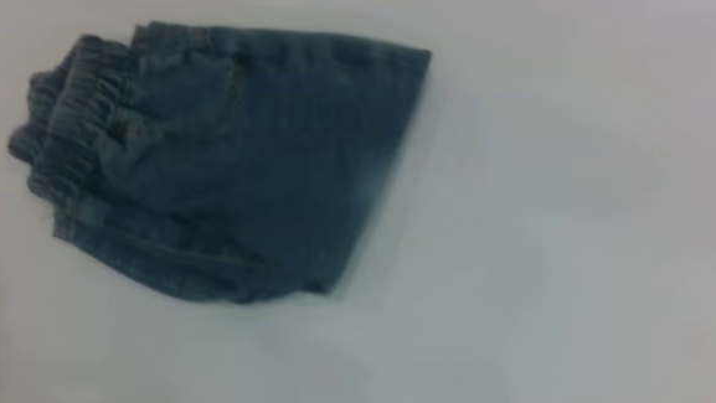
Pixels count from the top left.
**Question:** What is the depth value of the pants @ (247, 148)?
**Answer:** 57 centimeters

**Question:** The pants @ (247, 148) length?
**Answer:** 31 centimeters

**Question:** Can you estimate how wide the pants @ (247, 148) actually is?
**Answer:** 22 centimeters

